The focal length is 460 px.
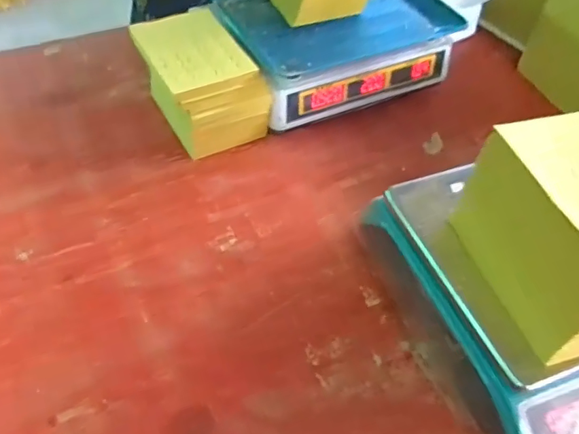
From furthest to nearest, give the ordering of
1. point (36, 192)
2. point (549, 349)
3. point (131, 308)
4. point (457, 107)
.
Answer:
point (457, 107) → point (36, 192) → point (131, 308) → point (549, 349)

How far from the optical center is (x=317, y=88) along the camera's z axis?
2.117 feet

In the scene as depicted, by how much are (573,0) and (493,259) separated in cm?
50.6

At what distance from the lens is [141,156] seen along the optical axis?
62.3 centimetres

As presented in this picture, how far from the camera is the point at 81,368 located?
44.6 centimetres

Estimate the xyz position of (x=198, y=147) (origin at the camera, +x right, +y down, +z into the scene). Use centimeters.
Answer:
(-12.0, -9.1, 59.6)

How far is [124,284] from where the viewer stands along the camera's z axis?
1.656 feet

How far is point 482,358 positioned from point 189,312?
0.291 meters

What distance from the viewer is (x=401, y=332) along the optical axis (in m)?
0.516

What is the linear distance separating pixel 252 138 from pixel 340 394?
35.9 cm

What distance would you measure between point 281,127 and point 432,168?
22.5cm

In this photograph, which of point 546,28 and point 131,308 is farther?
point 546,28

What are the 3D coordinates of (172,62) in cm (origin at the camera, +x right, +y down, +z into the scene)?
(-15.0, -19.7, 58.4)

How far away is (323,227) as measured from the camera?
59.1 cm

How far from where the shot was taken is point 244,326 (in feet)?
1.634

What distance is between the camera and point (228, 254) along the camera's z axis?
550 mm

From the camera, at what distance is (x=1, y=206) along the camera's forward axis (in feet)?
1.786

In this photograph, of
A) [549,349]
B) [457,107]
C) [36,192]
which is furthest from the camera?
[457,107]

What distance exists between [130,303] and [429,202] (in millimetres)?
341

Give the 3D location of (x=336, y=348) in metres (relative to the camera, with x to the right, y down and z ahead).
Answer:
(0.050, 0.143, 0.501)

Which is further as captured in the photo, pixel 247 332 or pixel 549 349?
pixel 247 332

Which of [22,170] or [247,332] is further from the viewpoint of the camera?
[22,170]

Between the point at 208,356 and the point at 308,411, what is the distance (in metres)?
0.116
